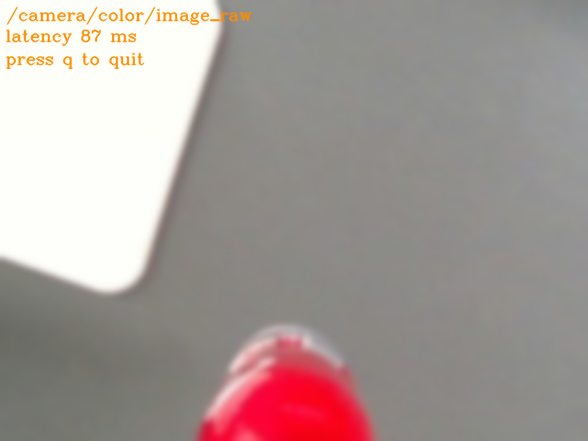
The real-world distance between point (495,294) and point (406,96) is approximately 178 millimeters.
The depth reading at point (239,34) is 610 millimeters.
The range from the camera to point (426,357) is 628 millimeters.
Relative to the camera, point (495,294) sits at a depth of 622 millimeters.
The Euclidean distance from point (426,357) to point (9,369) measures 353 millimeters.
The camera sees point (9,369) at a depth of 635 millimeters.
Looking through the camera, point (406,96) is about 611 millimeters away.
